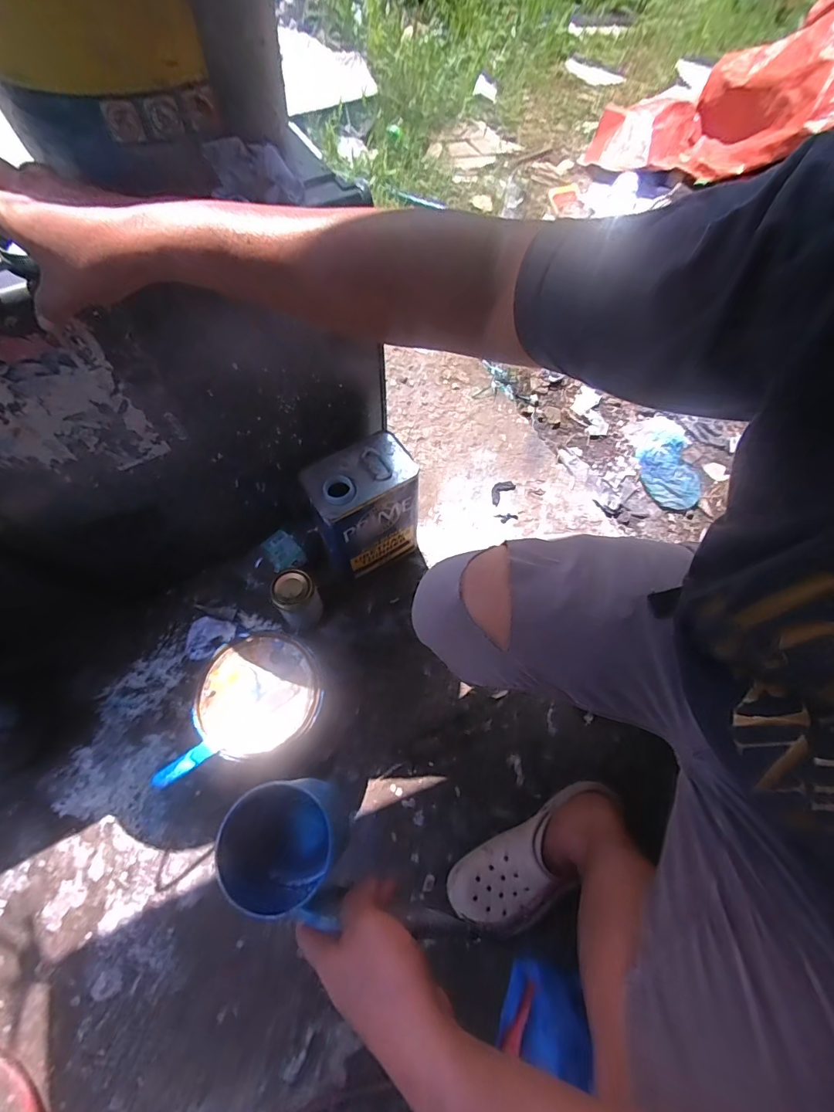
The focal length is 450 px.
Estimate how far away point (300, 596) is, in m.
0.732
